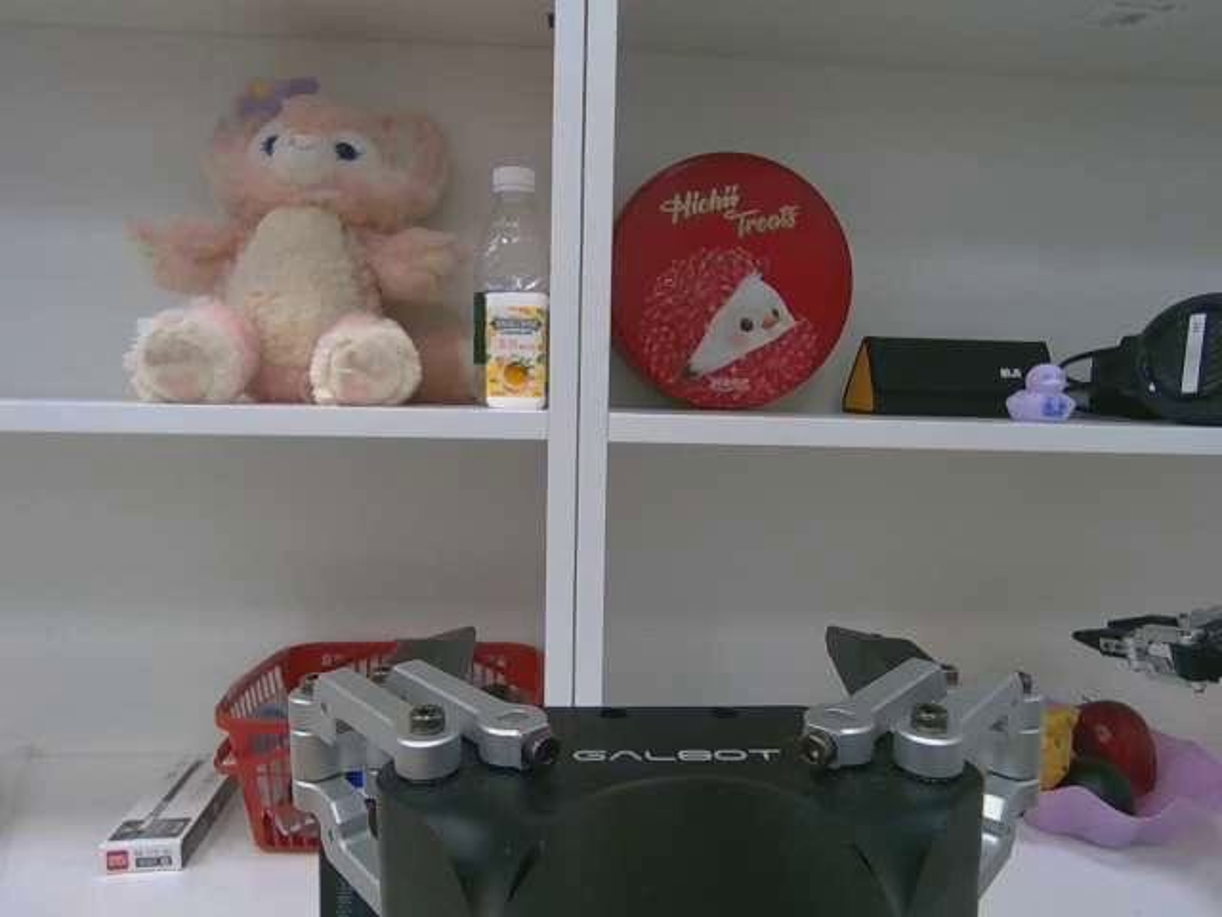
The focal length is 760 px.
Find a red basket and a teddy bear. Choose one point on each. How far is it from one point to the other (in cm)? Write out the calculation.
Red basket: at (252, 755), depth: about 55.2 cm
Teddy bear: at (325, 186), depth: about 57.7 cm
Difference across the image: about 43.2 cm
Depth difference = 57.7 - 55.2 = 2.5 cm
Straight-line distance = sqrt(difference across the image^2 + depth difference^2) = sqrt(43.2^2 + 2.5^2) = 43.3 cm
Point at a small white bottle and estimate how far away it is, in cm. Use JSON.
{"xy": [510, 266], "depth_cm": 55.8}
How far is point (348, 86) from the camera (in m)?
0.67
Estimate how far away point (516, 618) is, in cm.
73.5
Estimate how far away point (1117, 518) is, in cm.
76.6
